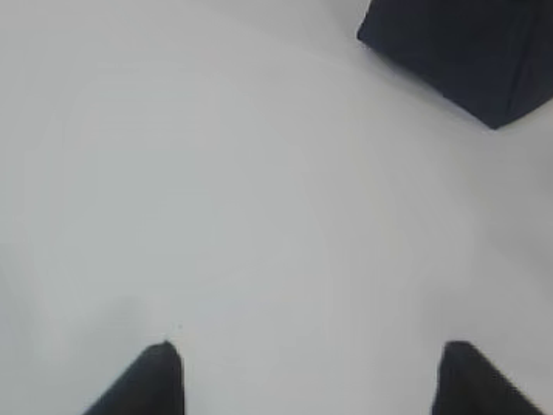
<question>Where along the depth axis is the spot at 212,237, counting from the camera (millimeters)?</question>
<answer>Roughly 458 millimeters</answer>
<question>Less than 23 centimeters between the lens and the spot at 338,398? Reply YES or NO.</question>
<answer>NO</answer>
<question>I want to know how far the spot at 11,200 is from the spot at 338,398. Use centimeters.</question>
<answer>Roughly 23.3 centimeters</answer>
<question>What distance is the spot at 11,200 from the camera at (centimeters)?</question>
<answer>Roughly 47.4 centimeters</answer>
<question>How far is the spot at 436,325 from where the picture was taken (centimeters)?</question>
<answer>Roughly 42.3 centimeters</answer>
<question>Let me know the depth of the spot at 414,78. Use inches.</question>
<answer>Roughly 21.3 inches</answer>
